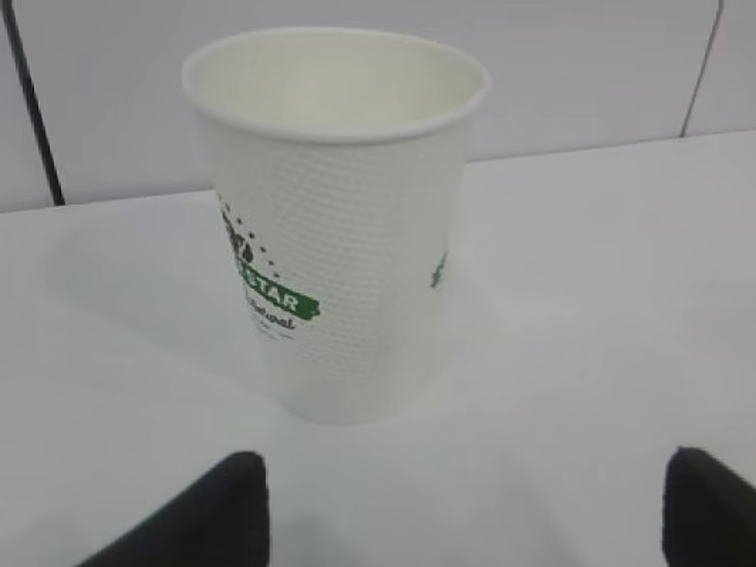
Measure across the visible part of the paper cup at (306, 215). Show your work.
Actual size ≈ 12.2 cm
Edges: (272, 381), (345, 30)
Size in pixels = sqrt((345 - 272)^2 + (381 - 30)^2) = 359 px
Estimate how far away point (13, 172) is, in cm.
33.8
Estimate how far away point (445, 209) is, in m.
0.214
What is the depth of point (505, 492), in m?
0.231
